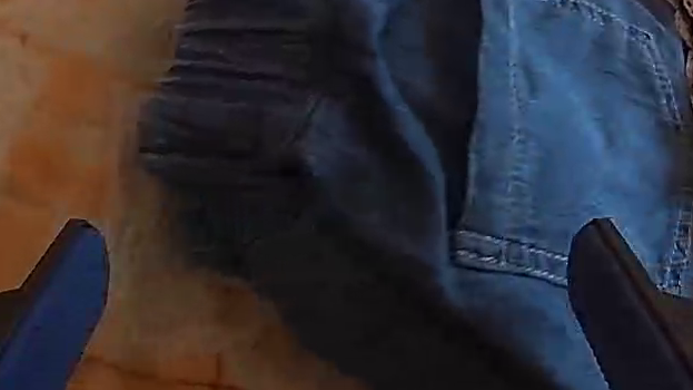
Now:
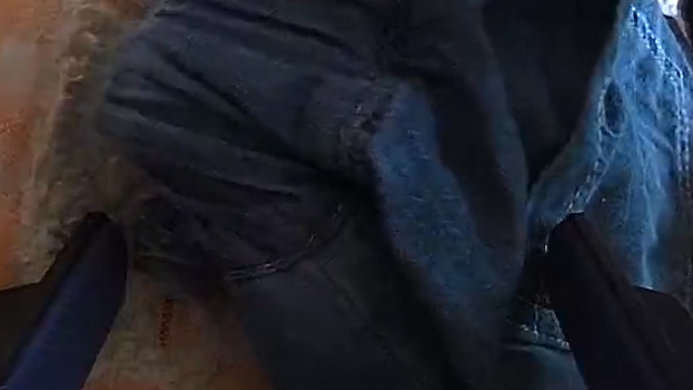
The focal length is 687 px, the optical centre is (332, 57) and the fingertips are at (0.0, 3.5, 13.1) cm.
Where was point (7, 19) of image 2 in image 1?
[76, 117]
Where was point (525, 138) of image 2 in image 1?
[432, 121]
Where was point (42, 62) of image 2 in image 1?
[104, 138]
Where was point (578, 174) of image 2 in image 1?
[499, 143]
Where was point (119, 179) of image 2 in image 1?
[159, 200]
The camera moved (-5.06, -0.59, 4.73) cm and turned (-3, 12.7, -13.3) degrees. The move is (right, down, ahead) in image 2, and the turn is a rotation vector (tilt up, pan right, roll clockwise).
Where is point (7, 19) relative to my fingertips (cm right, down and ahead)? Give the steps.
Same point in image 1: (76, 117)
Lens distortion: large, but it mostly cancels out here
Without the rotation = (76, 117) rotated by (3, -12.7, 13.3) degrees = (-119, -1)
Disparity in x = -119 - 7 = -126 px
Pixels from centre = -119 - 332 = -451 px
Depth = (focal length * move right - pixels from centre * move ahead) / disparity = (687 * (-5.06) - (-451) * 4.73) / (-126) = (-3476.22 - (-2133.23)) / (-126) = -1342.99 / (-126) = 10.7 cm
Right of the camera ≈ -5.5 cm
Down from the camera ≈ -0.6 cm
From the fingertips = (right, down, depth) - fingertips = (-5.5, -0.6, 10.7) - (0.0, 3.5, 13.1) = (-5.5, -4.1, -2.4) cm
If I closed now, would that point be between the fingertips? no
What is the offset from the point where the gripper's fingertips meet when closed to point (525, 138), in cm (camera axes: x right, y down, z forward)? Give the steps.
Same point in image 1: (432, 121)
Lens distortion: small
Without the rotation = (432, 121) rotated by (3, -12.7, 13.3) degrees = (267, 88)
Disparity in x = 267 - 525 = -258 px
Pixels from centre = 267 - 332 = -65 px
Depth = (focal length * move right - pixels from centre * move ahead) / disparity = (687 * (-5.06) - (-65) * 4.73) / (-258) = (-3476.22 - (-307.45)) / (-258) = -3168.77 / (-258) = 12.3 cm
Right of the camera ≈ 3.6 cm
Down from the camera ≈ 1.5 cm
From the fingertips = (right, down, depth) - fingertips = (3.6, 1.5, 12.3) - (0.0, 3.5, 13.1) = (3.6, -2.0, -0.8) cm
If I closed now, would that point be between the fingertips? no
